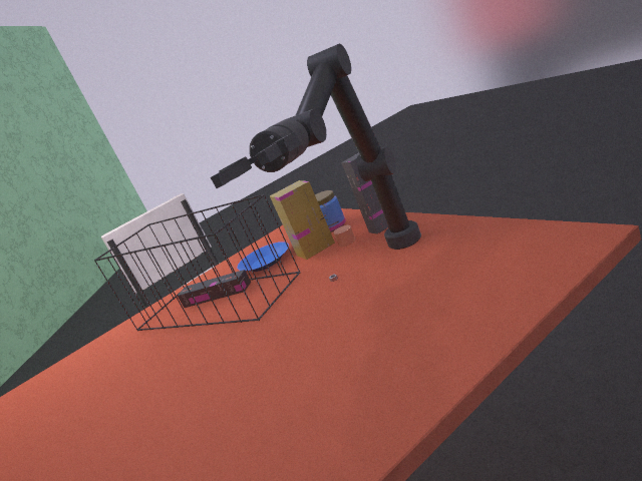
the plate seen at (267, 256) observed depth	4.6 feet
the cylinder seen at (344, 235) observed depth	4.1 feet
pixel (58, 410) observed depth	3.5 feet
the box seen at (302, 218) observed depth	4.1 feet
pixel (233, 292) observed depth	4.1 feet
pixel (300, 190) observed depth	4.1 feet
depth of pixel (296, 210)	4.1 feet
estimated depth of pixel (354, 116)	3.3 feet
